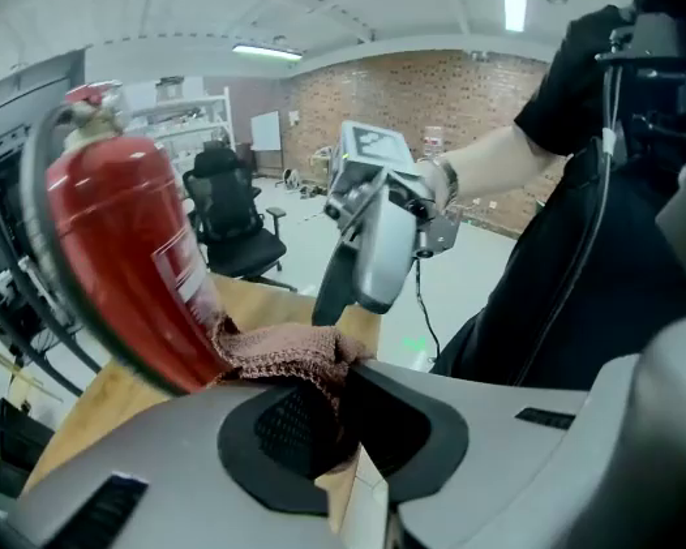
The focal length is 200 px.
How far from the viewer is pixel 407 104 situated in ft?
7.443

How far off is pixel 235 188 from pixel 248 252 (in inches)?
19.93

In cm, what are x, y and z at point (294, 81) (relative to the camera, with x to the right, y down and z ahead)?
(-97.1, -389.8, 285.8)

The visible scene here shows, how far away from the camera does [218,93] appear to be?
7.899 feet

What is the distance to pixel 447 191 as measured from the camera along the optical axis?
0.685ft

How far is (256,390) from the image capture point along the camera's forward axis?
0.249 feet

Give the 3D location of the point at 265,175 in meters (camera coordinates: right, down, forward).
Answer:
(-1.892, -2.401, 4.248)

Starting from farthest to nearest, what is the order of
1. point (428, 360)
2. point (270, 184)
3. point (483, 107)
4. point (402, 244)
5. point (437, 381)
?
point (270, 184) > point (483, 107) > point (428, 360) > point (402, 244) > point (437, 381)

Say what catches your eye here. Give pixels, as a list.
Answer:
- cloth (291, 350)

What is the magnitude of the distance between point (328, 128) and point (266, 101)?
5.666 ft

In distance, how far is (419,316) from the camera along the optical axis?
1.505 m

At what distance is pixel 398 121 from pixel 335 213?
3.362 meters

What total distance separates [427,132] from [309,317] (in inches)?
125.29

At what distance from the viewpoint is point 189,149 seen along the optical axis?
7.358 ft

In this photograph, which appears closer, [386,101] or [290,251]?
[290,251]

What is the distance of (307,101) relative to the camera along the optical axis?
9.874 feet

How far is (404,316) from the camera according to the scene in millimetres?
1507

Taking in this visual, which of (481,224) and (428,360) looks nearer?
(428,360)
